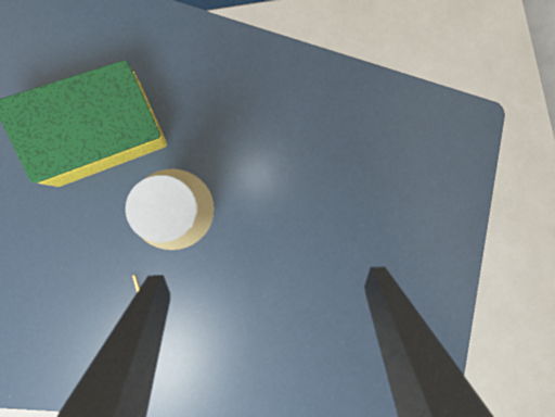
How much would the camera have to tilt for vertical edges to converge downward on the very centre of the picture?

12 degrees.

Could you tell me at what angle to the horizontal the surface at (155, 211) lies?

0 degrees.

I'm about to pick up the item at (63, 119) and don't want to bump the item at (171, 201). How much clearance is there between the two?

0.03 m.

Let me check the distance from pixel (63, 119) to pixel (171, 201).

0.14 m.

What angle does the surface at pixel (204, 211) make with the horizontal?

69 degrees.

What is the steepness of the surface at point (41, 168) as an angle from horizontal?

0 degrees.

